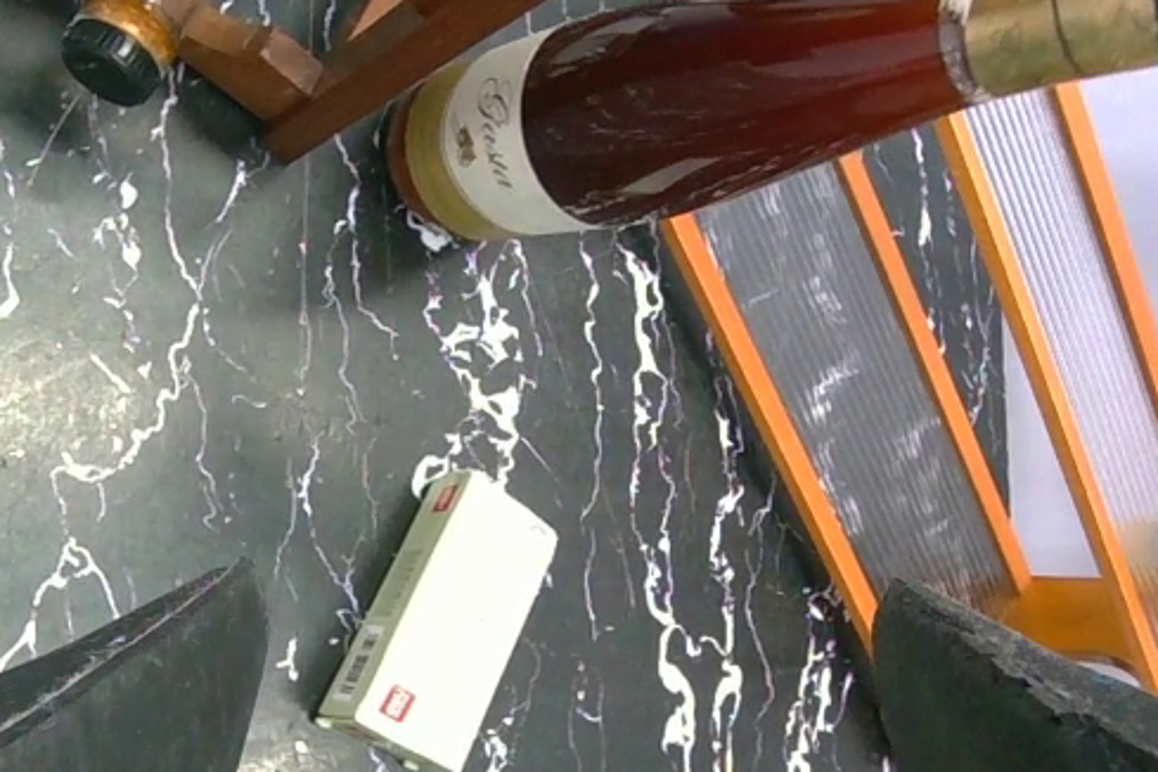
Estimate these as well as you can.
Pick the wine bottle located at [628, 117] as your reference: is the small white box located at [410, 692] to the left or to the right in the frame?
left

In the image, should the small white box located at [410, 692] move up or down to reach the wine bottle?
up

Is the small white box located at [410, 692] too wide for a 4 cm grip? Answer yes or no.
yes

